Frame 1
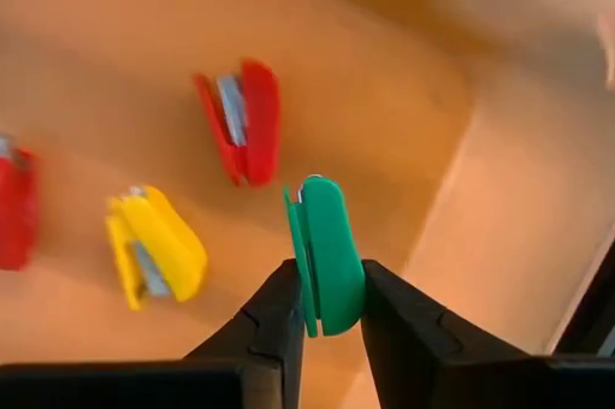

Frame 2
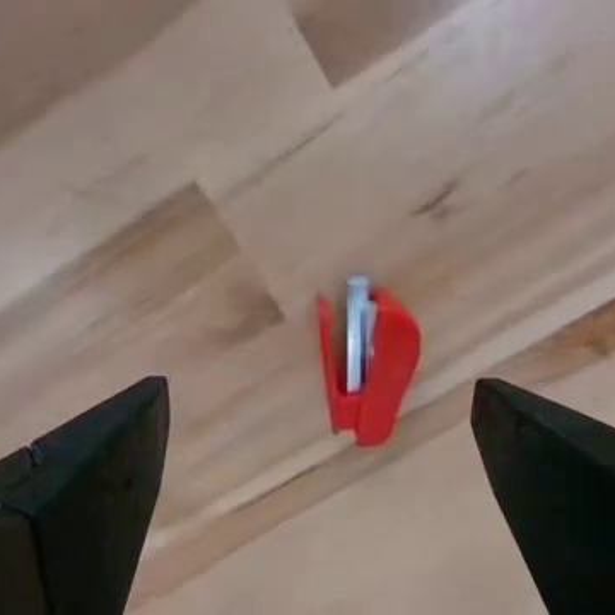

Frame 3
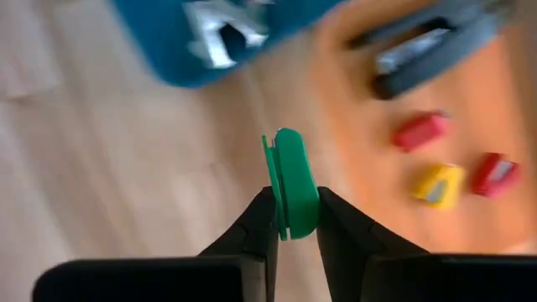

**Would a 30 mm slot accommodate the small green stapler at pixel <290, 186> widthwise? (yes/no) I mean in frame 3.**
Yes.

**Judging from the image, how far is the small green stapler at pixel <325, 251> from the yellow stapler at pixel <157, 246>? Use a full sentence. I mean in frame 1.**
distance from the small green stapler at pixel <325, 251> to the yellow stapler at pixel <157, 246> is roughly 63 mm

